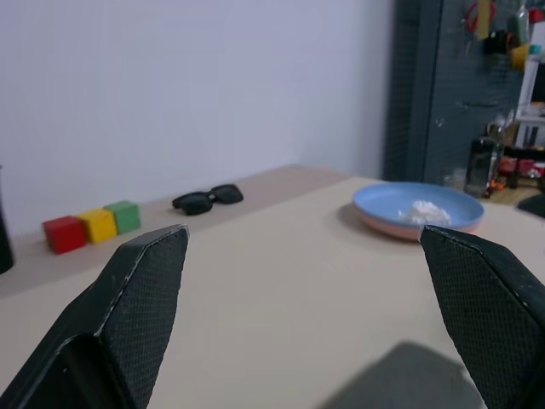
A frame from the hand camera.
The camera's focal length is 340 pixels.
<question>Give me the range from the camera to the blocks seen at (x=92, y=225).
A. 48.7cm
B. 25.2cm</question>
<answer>A.</answer>
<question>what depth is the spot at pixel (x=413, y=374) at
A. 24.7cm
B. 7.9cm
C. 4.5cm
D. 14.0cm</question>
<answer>A.</answer>
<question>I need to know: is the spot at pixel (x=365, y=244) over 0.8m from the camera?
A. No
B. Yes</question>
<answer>A.</answer>
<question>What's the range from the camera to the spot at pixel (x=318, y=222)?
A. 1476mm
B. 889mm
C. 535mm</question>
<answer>C.</answer>
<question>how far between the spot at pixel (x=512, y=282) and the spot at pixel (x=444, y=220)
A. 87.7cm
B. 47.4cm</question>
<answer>B.</answer>
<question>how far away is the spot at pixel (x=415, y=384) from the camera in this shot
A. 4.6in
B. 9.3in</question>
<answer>B.</answer>
